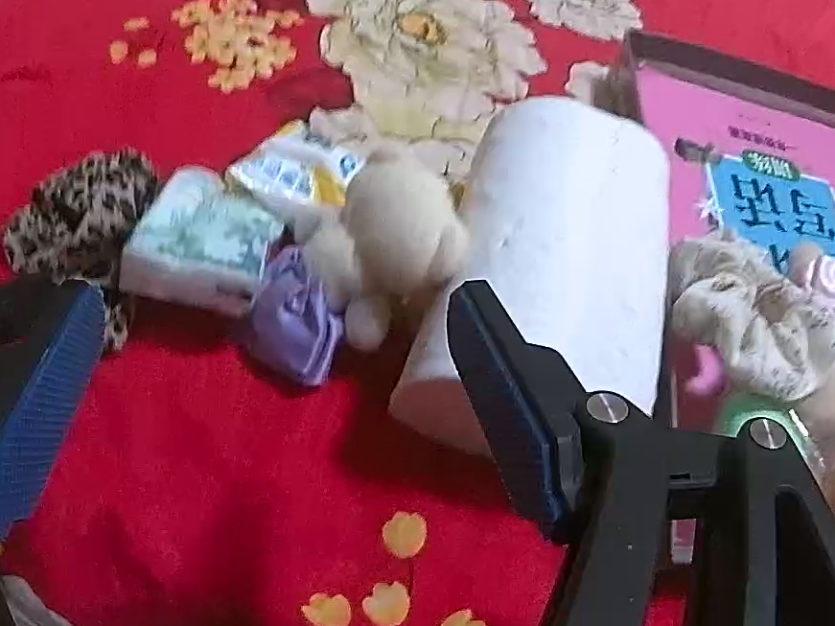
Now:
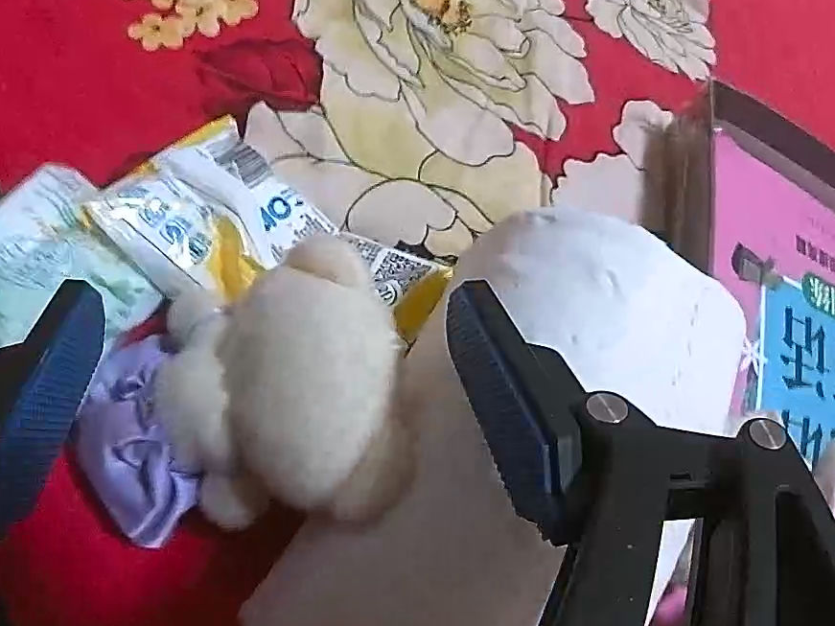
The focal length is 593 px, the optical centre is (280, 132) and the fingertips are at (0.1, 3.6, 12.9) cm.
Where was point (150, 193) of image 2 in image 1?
[266, 160]
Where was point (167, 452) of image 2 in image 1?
[322, 289]
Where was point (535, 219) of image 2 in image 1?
[507, 112]
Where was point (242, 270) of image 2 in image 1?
[335, 194]
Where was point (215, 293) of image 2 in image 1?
[323, 206]
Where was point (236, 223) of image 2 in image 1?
[325, 169]
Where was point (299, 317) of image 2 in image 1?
[385, 180]
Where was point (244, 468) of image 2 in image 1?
[374, 279]
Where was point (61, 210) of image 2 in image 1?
[202, 187]
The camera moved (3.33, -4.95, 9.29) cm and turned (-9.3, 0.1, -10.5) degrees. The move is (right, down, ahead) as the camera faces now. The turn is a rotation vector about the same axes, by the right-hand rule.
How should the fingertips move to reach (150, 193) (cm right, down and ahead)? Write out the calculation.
Same point in image 1: (266, 160)
Lens distortion: small
Corrected for the turn = (266, 160) rotated by (9.3, -0.1, 10.5) degrees = (269, 61)
Disparity in y = 61 - 193 = -132 px
Pixels from centre = 61 - 132 = -71 px
Depth = (focal length · move down - pixels from centre · move ahead) / disparity = (593 · (-4.95) - (-71) · 9.29) / (-132) = (-2935.35 - (-659.59)) / (-132) = -2275.76 / (-132) = 17.2 cm
Right of the camera = (x - centre x) · depth / focal length = (150 - 280) · 17.2 / 593 = -3.8 cm
Down from the camera = (y - centre y) · depth / focal length = (193 - 132) · 17.2 / 593 = 1.8 cm
From the fingertips = (right, down, depth) - fingertips = (-3.8, 1.8, 17.2) - (0.1, 3.6, 12.9) = (-3.9, -1.8, 4.3) cm
Between the fingers? no
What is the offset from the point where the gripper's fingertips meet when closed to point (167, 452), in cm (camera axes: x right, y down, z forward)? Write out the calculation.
Same point in image 1: (322, 289)
Lens distortion: too large to triangulate
Estimated depth ≈ 12.2 cm
Right of the camera ≈ -2.6 cm
Down from the camera ≈ 7.5 cm
From the fingertips = (right, down, depth) - fingertips = (-2.6, 7.5, 12.2) - (0.1, 3.6, 12.9) = (-2.7, 3.9, -0.7) cm
Between the fingers? no
